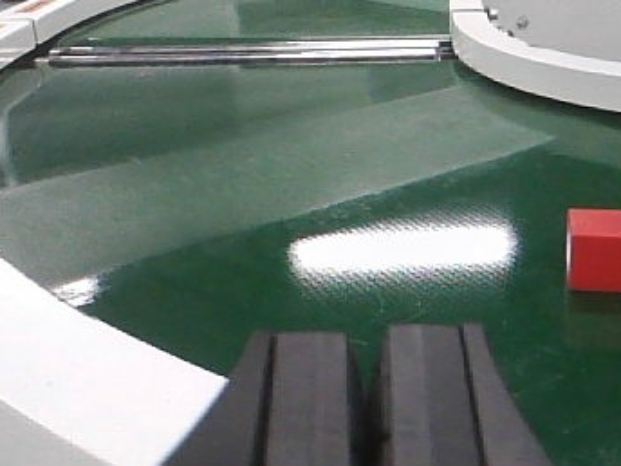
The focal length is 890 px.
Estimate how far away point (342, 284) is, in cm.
52.0
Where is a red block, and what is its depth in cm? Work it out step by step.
Location: (600, 233)
Opposite edges: (602, 210), (602, 291)
Span in the image = 291 - 210 = 81 px
Real span ≈ 4.7 cm
Distance from the camera = focal length × real span / span in the image = 890 × 4.7 / 81 = 51.6 cm
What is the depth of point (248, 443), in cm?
9.2
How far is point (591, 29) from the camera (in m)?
1.28
